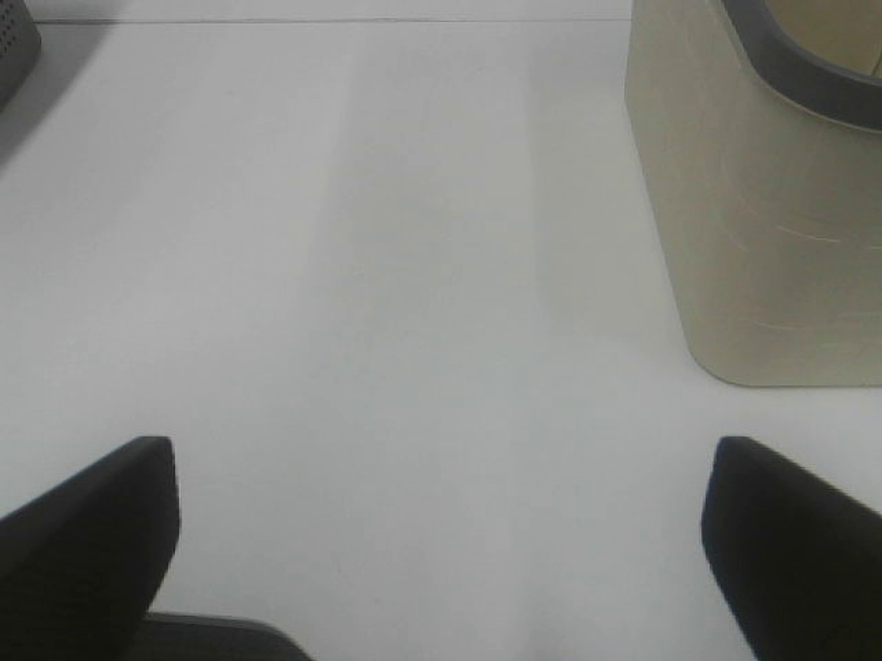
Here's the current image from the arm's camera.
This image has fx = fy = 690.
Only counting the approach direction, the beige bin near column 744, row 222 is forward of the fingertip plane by 21.0 centimeters.
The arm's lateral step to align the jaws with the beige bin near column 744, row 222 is 14.5 centimeters to the right.
